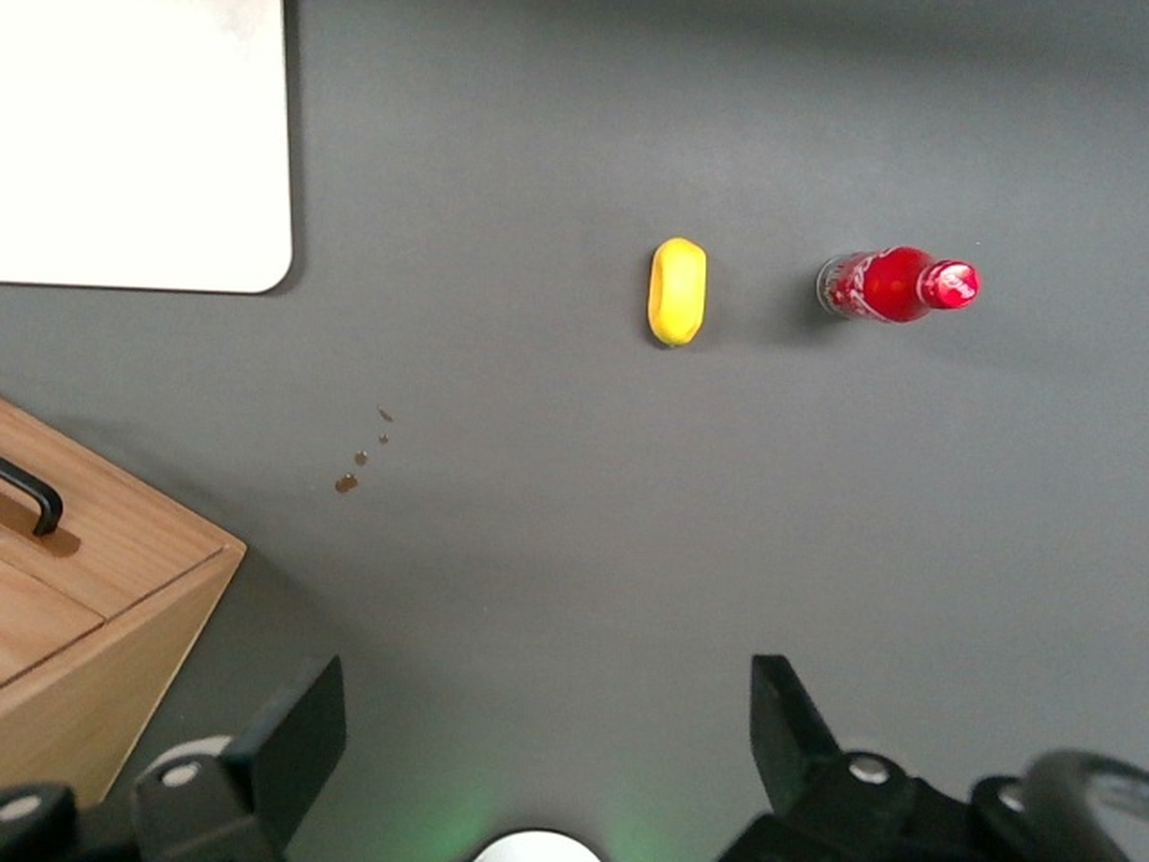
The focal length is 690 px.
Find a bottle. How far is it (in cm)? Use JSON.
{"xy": [894, 286], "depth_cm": 43.5}
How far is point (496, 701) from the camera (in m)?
0.649
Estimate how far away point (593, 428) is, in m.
0.596
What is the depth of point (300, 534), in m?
0.619
